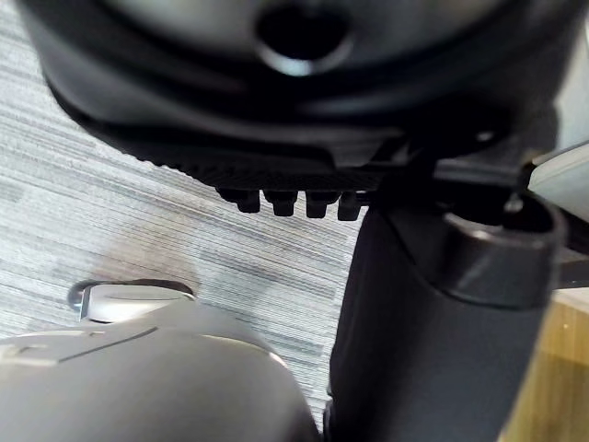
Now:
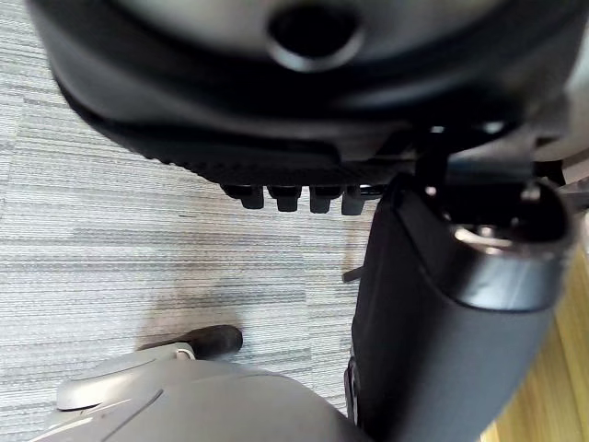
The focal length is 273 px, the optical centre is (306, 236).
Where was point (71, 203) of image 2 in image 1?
hidden
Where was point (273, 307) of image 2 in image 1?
[302, 294]
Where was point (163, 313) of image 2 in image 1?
[204, 263]
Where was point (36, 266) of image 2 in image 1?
[114, 186]
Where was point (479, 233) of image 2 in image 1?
on the gripper
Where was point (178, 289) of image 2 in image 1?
[223, 247]
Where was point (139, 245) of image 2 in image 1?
[203, 196]
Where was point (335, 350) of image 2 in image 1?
hidden
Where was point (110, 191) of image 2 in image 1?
hidden
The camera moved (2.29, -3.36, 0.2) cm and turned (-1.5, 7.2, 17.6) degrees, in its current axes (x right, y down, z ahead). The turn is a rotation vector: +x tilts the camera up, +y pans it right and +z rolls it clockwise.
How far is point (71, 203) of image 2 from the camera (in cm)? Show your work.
Match in image 1: hidden, so can't triangulate
Estimated depth ≈ 49.0 cm
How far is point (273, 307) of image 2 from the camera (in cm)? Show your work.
Match in image 1: (302, 294)
Lens distortion: small
With the camera's turn undone = (302, 294) rotated by (1.5, -7.2, -17.6) degrees = (285, 291)
Parallax in y = 291 - 307 = -16 px
Pixels from centre = 291 - 236 = 55 px
Depth = (focal length × move down - pixels from centre × move ahead) / parallax = (273 × (-3.36) - 55 × 0.2) / (-16) = (-917.28 - 11) / (-16) = -928.28 / (-16) = 58.0 cm
